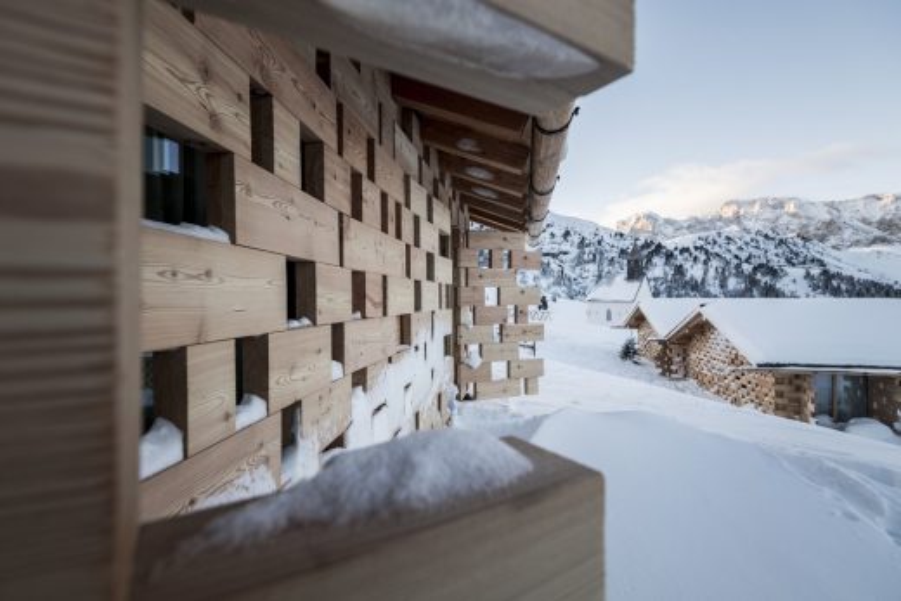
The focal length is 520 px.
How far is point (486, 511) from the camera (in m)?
0.757
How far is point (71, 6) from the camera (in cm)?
64.3
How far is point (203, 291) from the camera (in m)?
1.407
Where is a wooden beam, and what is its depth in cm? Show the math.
Position in the image: (461, 109)
Opposite edges: (392, 85), (529, 132)
Size in the image = √((529 - 392)² + (132 - 85)²) = 145 px
True size ≈ 85.0 cm
Distance = focal length × true size / size in the image = 520 × 85.0 / 145 = 304.8 cm
